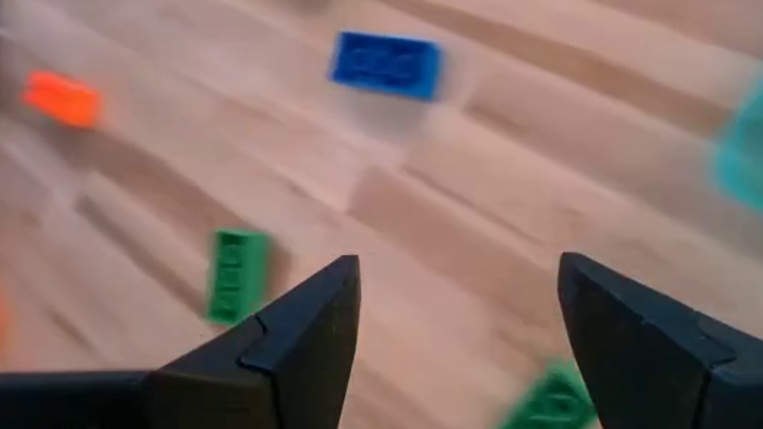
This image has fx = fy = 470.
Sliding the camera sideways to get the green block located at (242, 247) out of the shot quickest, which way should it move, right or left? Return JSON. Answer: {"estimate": "right"}
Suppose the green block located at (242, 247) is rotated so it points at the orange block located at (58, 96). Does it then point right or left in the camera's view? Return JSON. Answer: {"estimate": "left"}
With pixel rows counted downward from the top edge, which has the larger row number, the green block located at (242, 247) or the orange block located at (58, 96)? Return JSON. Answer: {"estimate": "the green block"}
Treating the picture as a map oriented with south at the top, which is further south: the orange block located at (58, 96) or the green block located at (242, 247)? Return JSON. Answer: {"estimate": "the orange block"}
